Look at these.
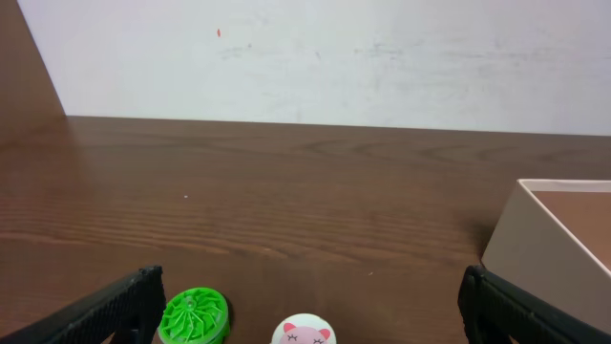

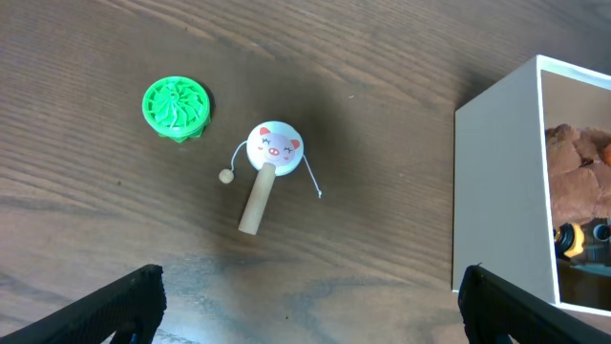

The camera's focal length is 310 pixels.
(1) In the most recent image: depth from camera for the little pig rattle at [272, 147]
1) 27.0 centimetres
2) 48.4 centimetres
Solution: 1
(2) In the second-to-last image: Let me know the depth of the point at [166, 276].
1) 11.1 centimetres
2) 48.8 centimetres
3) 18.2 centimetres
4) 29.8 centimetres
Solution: 4
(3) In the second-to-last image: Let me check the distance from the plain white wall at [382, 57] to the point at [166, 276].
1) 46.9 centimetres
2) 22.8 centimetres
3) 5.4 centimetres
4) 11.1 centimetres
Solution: 1
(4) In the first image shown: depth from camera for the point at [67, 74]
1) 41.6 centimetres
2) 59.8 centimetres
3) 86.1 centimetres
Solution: 2
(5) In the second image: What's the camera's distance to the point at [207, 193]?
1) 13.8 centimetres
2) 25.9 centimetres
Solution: 2
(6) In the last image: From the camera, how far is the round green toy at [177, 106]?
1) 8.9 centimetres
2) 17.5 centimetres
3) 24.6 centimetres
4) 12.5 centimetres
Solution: 3
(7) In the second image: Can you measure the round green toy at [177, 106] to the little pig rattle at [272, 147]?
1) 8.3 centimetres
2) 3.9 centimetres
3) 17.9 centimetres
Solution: 1
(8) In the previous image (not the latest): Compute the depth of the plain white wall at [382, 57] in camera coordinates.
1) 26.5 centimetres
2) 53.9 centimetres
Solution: 2
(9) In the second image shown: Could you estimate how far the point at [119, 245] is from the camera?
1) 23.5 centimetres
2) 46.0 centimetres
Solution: 1
